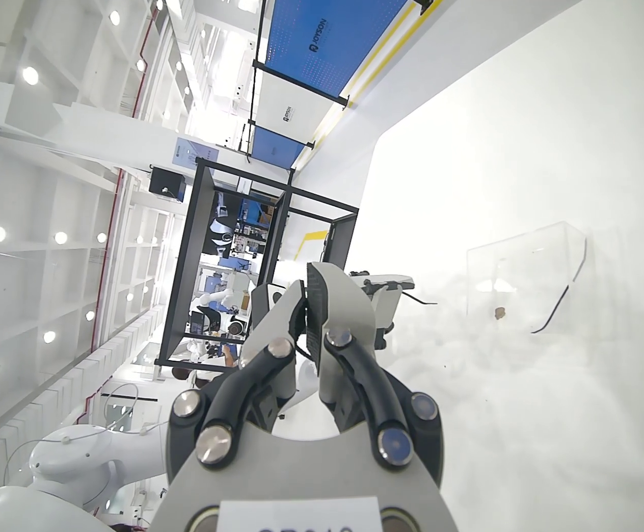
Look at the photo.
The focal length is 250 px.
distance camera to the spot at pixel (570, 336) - 0.205 metres
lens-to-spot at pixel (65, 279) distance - 3.152 metres
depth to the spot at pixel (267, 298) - 0.280 metres
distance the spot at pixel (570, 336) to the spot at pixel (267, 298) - 0.289 metres
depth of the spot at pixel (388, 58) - 2.149 metres
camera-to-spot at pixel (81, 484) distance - 0.306 metres
